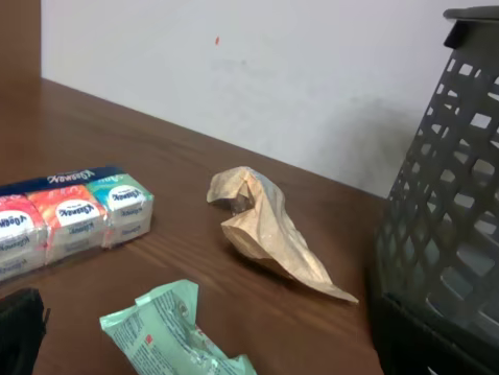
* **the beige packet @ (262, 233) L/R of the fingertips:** right
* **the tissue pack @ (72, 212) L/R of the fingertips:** left
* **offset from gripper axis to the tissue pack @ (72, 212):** left 12 cm / down 8 cm
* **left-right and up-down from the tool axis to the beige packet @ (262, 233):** right 6 cm / down 12 cm
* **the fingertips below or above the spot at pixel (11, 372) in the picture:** above
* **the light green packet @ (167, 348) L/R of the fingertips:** left
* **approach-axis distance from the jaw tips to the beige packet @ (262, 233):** 22 cm
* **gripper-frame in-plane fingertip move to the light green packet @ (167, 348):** left 3 cm / down 12 cm
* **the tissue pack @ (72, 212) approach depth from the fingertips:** 18 cm
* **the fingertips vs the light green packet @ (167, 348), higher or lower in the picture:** higher
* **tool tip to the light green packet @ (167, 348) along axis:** 8 cm
